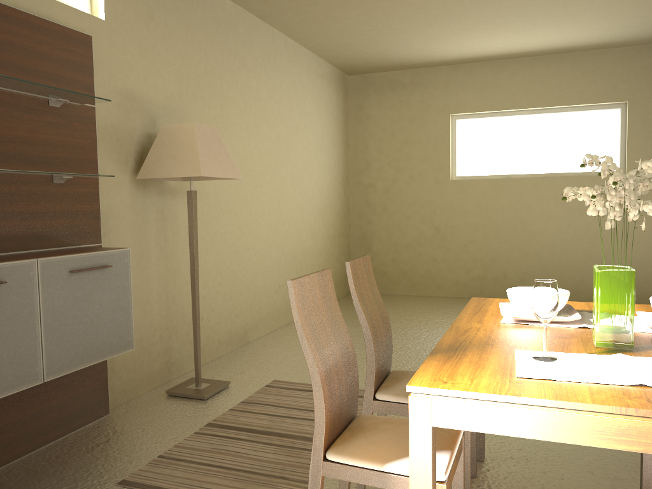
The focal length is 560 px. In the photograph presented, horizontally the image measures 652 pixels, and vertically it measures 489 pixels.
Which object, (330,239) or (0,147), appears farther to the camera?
(330,239)

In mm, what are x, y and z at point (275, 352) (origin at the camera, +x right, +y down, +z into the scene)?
(-433, 923, 4828)

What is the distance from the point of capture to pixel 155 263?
390 centimetres

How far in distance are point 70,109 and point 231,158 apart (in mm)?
1064

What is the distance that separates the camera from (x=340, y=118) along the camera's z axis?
739cm

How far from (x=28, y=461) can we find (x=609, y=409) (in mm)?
2728

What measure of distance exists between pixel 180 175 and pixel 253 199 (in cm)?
172

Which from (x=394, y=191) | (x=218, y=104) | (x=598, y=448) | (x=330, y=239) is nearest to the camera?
(x=598, y=448)

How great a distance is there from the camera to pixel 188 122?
4241mm

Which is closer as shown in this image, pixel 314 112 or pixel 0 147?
pixel 0 147

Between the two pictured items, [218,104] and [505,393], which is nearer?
[505,393]

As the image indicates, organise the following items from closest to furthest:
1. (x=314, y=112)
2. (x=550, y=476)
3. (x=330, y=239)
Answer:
(x=550, y=476) → (x=314, y=112) → (x=330, y=239)

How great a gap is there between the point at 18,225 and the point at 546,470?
2823mm

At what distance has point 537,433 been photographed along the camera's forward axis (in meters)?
1.35

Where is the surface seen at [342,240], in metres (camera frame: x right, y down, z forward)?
(0.23, -0.06, 7.53)

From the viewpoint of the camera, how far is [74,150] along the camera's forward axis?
3.17 metres

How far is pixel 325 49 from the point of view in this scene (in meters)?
6.36

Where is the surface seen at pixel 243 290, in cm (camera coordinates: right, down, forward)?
(-74, 41, 505)

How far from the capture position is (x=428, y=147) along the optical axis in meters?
7.38

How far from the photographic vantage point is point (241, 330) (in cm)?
502

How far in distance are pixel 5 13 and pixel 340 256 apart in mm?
5166

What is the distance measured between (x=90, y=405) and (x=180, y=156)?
5.17 ft

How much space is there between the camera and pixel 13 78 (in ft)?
8.23
